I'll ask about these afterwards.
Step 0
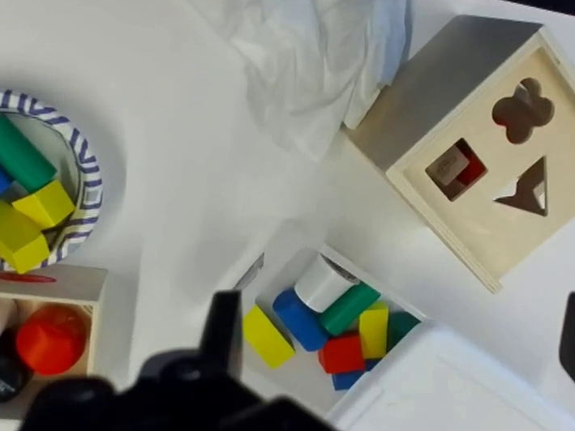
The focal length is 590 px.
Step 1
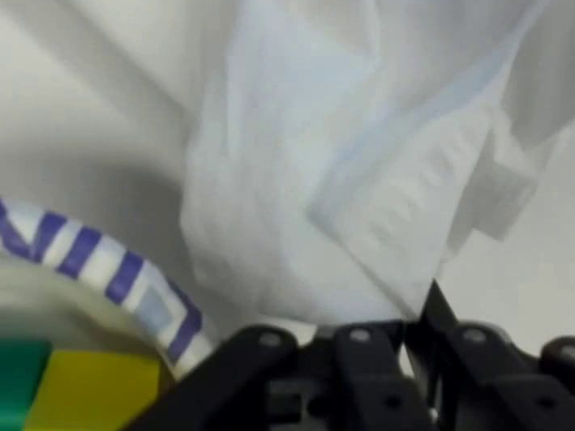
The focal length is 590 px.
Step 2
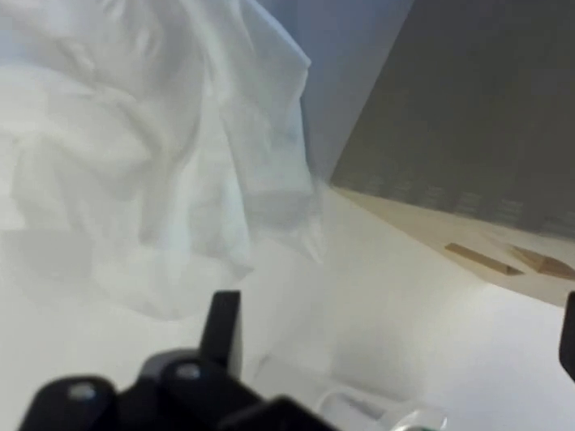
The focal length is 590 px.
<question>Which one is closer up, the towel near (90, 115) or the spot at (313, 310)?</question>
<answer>The towel near (90, 115).</answer>
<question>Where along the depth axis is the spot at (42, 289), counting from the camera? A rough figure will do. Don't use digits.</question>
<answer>Two hundred twenty-nine millimetres.</answer>
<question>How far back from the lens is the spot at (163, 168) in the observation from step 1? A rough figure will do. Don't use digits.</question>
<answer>One hundred sixty millimetres.</answer>
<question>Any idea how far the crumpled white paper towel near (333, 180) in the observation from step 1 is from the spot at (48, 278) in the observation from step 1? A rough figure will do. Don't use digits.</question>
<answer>Eighty-five millimetres.</answer>
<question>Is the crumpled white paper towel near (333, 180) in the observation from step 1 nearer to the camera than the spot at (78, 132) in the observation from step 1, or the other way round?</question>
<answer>The crumpled white paper towel near (333, 180) in the observation from step 1.</answer>
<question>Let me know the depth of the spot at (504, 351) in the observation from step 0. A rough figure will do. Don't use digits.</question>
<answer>Six hundred forty-eight millimetres.</answer>
